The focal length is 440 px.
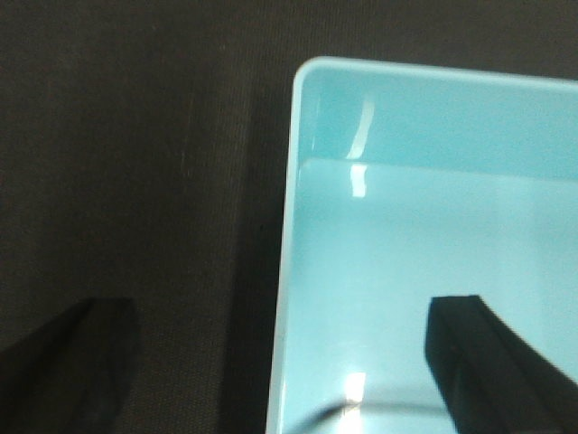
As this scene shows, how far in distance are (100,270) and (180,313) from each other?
0.05 metres

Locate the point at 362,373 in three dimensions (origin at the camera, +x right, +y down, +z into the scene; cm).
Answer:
(4.9, 10.3, 26.2)

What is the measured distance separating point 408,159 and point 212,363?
172 mm

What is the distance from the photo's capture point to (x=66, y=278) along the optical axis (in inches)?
10.43

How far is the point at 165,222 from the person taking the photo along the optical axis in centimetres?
27.7

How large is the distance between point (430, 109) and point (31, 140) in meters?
0.24

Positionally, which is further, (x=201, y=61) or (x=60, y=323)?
(x=201, y=61)

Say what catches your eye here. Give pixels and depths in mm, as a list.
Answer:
- belt (135, 135): 293 mm

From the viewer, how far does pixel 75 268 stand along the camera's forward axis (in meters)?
0.27

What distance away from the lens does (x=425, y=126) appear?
0.25m

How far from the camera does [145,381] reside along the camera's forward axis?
0.25 metres

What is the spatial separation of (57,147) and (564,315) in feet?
1.09

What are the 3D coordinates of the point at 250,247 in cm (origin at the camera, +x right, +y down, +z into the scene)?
(-1.7, 3.1, 27.5)

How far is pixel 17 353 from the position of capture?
8.4 centimetres

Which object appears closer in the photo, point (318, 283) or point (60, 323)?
point (60, 323)

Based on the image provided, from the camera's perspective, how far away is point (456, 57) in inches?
12.62

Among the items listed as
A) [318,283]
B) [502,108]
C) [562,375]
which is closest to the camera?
[562,375]

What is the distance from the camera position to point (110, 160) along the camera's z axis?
288mm
